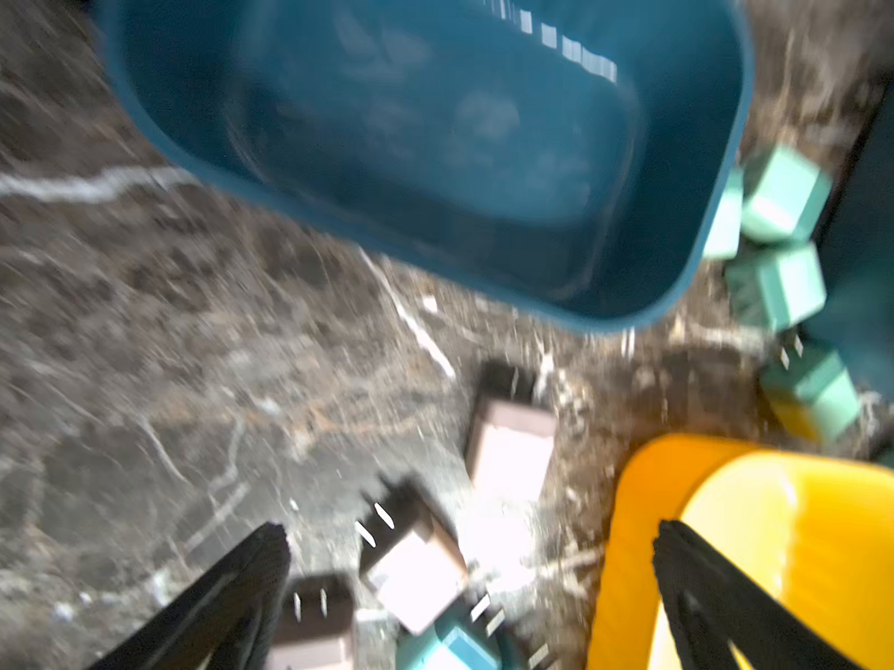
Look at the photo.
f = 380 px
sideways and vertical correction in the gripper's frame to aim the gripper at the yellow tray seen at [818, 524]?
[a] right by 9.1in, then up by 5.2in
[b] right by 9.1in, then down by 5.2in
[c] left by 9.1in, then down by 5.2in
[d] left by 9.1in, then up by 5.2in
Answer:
b
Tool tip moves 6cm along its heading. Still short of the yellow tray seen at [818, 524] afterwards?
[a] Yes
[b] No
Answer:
a
